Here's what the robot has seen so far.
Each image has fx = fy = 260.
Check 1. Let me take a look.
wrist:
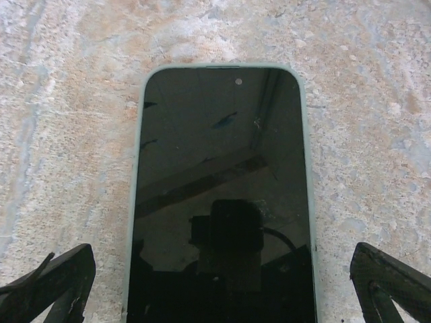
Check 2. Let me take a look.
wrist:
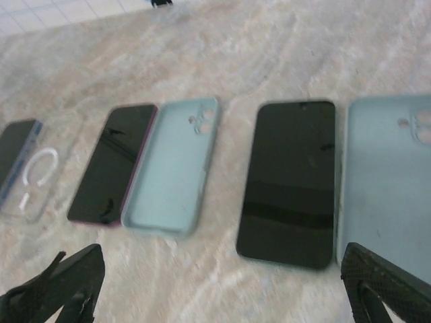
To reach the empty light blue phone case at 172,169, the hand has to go left.
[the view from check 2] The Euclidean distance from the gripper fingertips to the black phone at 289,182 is 13 cm.
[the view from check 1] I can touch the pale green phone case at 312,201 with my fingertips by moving 4 cm right, 1 cm up and 2 cm forward.
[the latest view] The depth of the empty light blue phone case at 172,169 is 27 cm.
